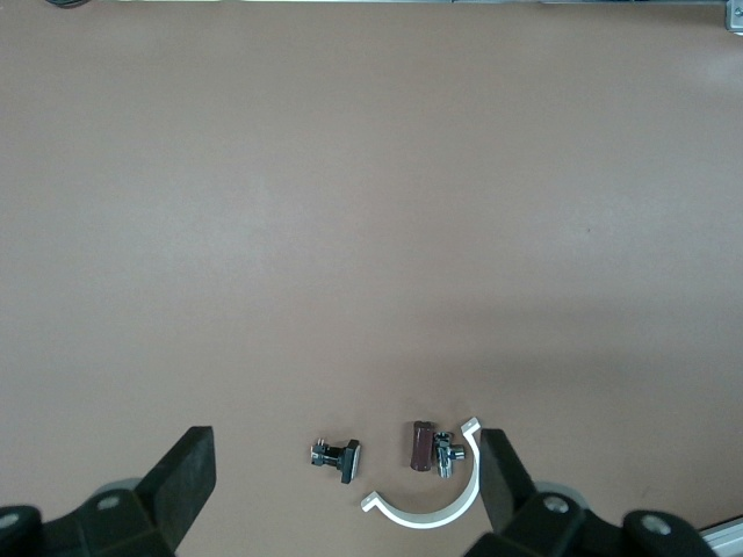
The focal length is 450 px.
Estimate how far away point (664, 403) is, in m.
0.635
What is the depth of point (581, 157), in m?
0.618
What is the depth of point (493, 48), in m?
0.610
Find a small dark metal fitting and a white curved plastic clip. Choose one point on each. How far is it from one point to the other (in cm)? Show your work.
Small dark metal fitting: pixel (423, 446), depth ≈ 60.6 cm
White curved plastic clip: pixel (427, 520), depth ≈ 62.3 cm
Gap across the image ≈ 11.1 cm
Depth gap = 62.3 - 60.6 = 1.7 cm
Straight-line distance = √(gap across the image² + depth gap²) = √(11.1² + 1.7²) = 11.2 cm
